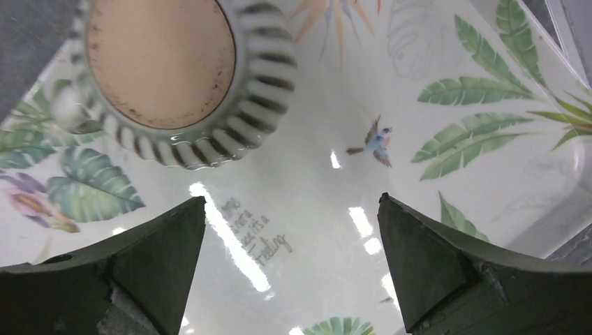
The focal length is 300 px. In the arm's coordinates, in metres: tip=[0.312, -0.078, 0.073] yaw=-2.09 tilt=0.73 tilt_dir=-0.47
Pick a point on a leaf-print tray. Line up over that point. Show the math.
Leaf-print tray: pixel (438, 116)
Spot straight below the gripper: (296, 180)
Gap right in the picture ~ 0.092 m
Gap up in the picture ~ 0.042 m
Picture right, in the arm's axes = (cos(yaw), sin(yaw)) = (cos(-2.09), sin(-2.09)) = (-0.496, -0.868)
Picture up, in the arm's axes = (-sin(yaw), cos(yaw)) = (0.868, -0.496)
Move = gap right * picture right + gap up * picture up = 0.092 * (-0.496, -0.868) + 0.042 * (0.868, -0.496) = (-0.009, -0.101) m
New position = tip + move = (0.312, -0.078) + (-0.009, -0.101) = (0.303, -0.179) m
Length of the move = sqrt((-0.009)**2 + (-0.101)**2) = 0.101 m
Lined up before moving (within 0.02 m)? 0.101 >= 0.02, so no
